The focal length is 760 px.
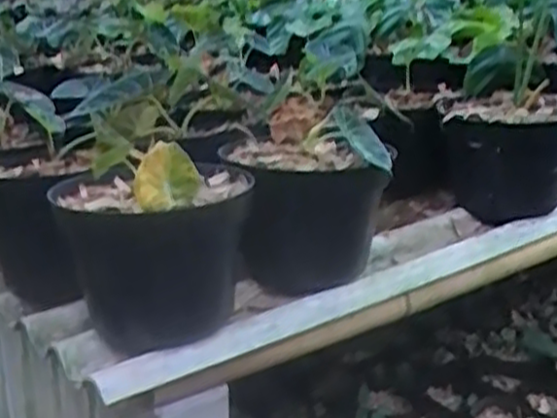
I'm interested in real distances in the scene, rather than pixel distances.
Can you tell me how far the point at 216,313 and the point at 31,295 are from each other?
19.5 centimetres

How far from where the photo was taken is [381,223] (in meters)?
0.930

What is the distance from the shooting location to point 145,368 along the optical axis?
598 mm

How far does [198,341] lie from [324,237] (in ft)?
0.570

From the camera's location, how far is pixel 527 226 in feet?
2.855

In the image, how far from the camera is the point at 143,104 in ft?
2.794

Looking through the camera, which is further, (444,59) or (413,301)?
(444,59)

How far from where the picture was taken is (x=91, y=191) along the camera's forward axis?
0.664 meters

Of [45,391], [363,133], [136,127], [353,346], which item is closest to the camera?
[363,133]

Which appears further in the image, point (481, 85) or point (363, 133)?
point (481, 85)

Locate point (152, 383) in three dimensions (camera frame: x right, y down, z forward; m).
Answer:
(-0.100, 0.138, 0.598)

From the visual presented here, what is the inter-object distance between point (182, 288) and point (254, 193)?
101 millimetres

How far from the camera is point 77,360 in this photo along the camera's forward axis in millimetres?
639

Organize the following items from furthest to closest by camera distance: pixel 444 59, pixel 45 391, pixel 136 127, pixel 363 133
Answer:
pixel 444 59 → pixel 136 127 → pixel 45 391 → pixel 363 133

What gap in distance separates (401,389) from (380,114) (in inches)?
18.47

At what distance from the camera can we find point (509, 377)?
3.882 ft

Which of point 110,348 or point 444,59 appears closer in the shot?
point 110,348

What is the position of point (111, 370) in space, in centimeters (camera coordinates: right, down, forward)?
(-13.1, 12.7, 59.3)

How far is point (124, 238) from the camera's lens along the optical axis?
1.959 ft

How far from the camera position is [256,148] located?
2.551ft

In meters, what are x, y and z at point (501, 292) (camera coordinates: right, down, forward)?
(0.399, 0.149, 1.379)

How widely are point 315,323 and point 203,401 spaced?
122 mm

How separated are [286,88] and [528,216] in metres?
0.323
